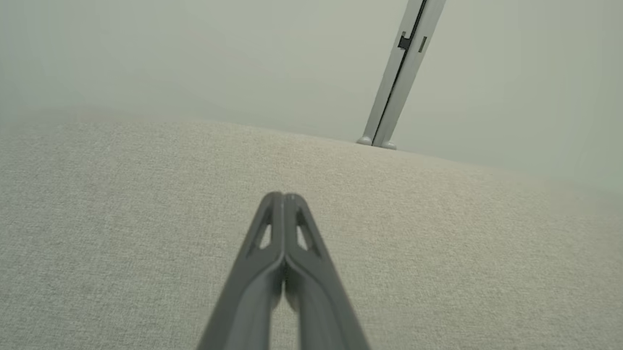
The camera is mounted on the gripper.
Estimate depth: the table seen at x=27, y=263. Measure in centimeters. 23.3
Depth-wise, which is further back, pixel x=408, y=302 or pixel x=583, y=169? pixel x=583, y=169
what is distance of pixel x=153, y=2 to the camera
Measure in centimeters. 72.7
With pixel x=199, y=223 as zero, what's the depth of pixel x=176, y=88? Measure in centimeters. 52.1
I want to know how far pixel x=5, y=275 is from the camera. Measure in centimeters. 22.0
Where along the depth axis is pixel x=367, y=77, counting from the camera? Measure in centimeters. 86.1
How far apart, point to point, are the table seen at x=27, y=263 and pixel x=408, y=302? Measure in centimeters. 29.5
